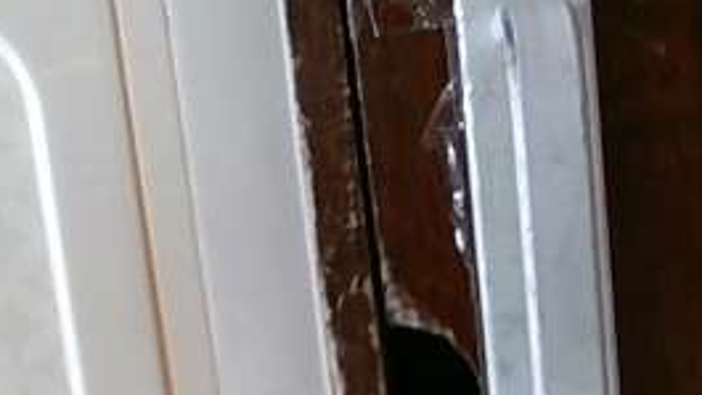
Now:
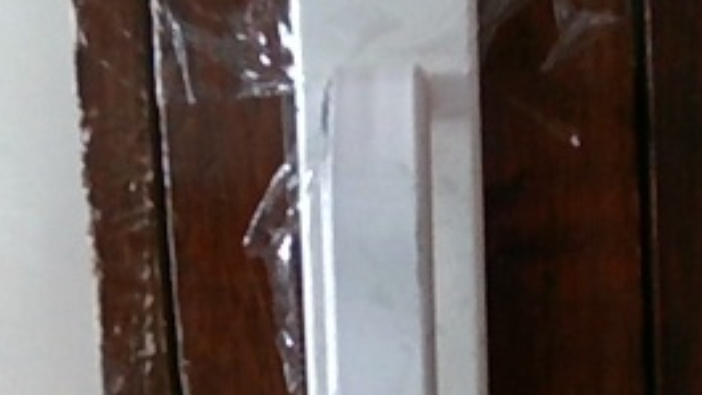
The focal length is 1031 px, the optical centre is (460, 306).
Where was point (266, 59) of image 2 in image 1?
[432, 0]
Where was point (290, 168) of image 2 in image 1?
[455, 81]
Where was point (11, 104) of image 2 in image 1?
[222, 45]
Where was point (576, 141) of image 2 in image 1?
[662, 51]
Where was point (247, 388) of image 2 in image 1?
[428, 249]
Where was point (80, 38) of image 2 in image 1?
out of view
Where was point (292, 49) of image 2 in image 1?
out of view
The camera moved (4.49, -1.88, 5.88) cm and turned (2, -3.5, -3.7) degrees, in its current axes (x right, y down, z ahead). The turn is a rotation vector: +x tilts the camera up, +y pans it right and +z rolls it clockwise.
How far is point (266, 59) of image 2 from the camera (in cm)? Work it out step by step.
Same point in image 1: (432, 0)
Lens distortion: small
Without the rotation = (432, 0) rotated by (-2, 3.5, 3.7) degrees = (513, 39)
Shift in x = 513 − 266 = 247 px
Pixels from centre = 513 − 460 = 53 px
Depth = (focal length × move right − pixels from centre × move ahead) ÷ shift = (1031 × 4.49 − 53 × 5.88) ÷ 247 = (4629.19 − 311.64) ÷ 247 = 4317.55 ÷ 247 = 17.5 cm
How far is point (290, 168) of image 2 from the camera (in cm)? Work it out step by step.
Same point in image 1: (455, 81)
Lens distortion: small
Without the rotation = (455, 81) rotated by (-2, 3.5, 3.7) degrees = (531, 120)
Shift in x = 531 − 290 = 241 px
Pixels from centre = 531 − 460 = 71 px
Depth = (focal length × move right − pixels from centre × move ahead) ÷ shift = (1031 × 4.49 − 71 × 5.88) ÷ 241 = (4629.19 − 417.48) ÷ 241 = 4211.71 ÷ 241 = 17.5 cm
